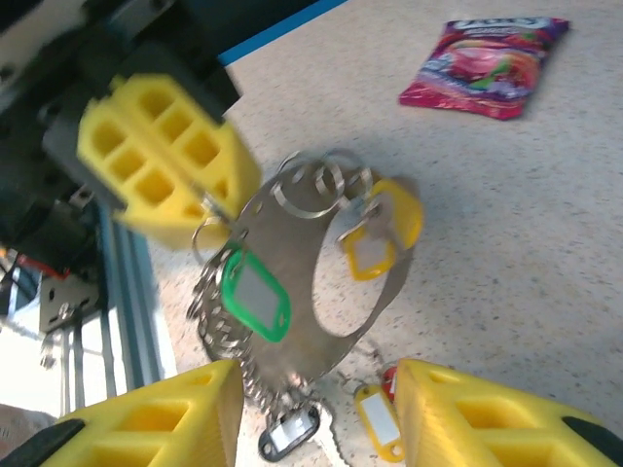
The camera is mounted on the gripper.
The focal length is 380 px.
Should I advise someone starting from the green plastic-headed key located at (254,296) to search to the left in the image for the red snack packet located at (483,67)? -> no
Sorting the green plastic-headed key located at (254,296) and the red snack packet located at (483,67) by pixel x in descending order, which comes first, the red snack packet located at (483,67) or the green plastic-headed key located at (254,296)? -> the red snack packet
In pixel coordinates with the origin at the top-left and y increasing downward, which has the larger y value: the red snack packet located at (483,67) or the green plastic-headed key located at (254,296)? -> the green plastic-headed key
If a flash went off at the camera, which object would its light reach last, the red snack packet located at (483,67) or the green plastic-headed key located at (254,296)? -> the red snack packet
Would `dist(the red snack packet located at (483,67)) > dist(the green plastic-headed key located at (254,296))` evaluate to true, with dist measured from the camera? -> yes
